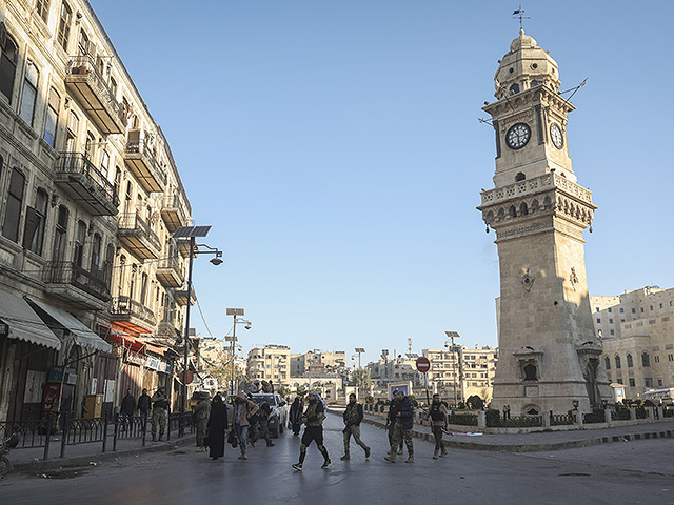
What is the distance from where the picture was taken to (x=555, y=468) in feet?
41.8

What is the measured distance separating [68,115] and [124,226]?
6997 millimetres

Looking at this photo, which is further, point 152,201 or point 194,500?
point 152,201

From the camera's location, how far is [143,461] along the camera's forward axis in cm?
1366

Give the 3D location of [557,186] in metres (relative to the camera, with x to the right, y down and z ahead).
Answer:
(12.31, -3.67, 31.73)

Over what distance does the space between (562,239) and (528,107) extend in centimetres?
882

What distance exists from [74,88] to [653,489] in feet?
67.9

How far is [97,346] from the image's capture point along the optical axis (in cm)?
1859

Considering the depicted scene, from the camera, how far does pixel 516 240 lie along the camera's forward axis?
3328cm

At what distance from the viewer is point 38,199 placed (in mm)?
18375

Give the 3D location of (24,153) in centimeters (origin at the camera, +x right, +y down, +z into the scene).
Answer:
(-942, -300, 1716)

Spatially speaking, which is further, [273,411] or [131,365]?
[131,365]

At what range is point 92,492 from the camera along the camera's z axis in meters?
8.77

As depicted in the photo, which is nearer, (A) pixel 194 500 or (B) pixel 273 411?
(A) pixel 194 500

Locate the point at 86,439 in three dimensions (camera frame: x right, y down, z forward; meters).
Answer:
(-6.88, 5.14, 15.64)

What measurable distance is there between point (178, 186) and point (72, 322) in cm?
2448

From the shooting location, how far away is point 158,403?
1834 centimetres

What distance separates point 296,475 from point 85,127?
16586mm

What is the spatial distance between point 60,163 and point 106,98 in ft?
13.1

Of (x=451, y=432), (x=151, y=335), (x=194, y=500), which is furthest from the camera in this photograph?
(x=151, y=335)

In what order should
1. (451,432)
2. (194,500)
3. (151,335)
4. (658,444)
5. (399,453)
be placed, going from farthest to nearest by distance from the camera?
(151,335) > (451,432) > (658,444) > (399,453) > (194,500)

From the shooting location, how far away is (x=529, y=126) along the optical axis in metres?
35.3

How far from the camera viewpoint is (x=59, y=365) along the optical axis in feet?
63.7
